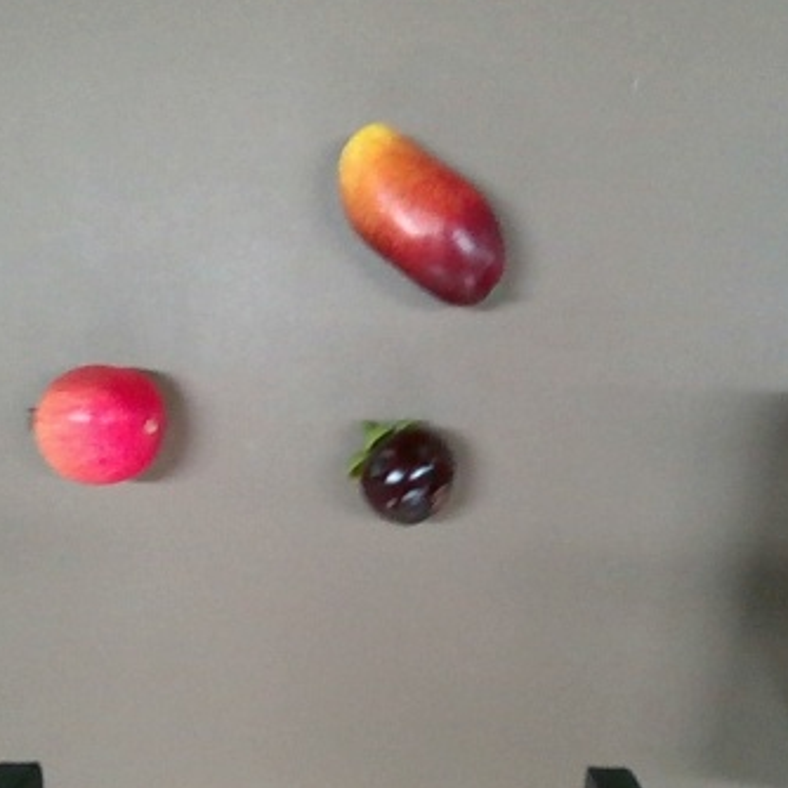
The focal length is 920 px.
1. If the photo is rotated 90 degrees clockwise, which ends up farther right: the plain pinkish-red round fruit at (97,421) or the red-and-yellow mango-like fruit at (406,204)?
the red-and-yellow mango-like fruit
2. If the photo were rotated a quarter turn counterclockwise, would the plain pinkish-red round fruit at (97,421) end up nearer the bottom or top?
bottom
3. If you number the objects in this photo along a horizontal line so that the plain pinkish-red round fruit at (97,421) gets a smaller number than the red-and-yellow mango-like fruit at (406,204), do you start counting from the left or right?
left
4. In top-left-origin pixel coordinates, would checking whether the y of the red-and-yellow mango-like fruit at (406,204) is below the y of the plain pinkish-red round fruit at (97,421) numerically return true?
yes
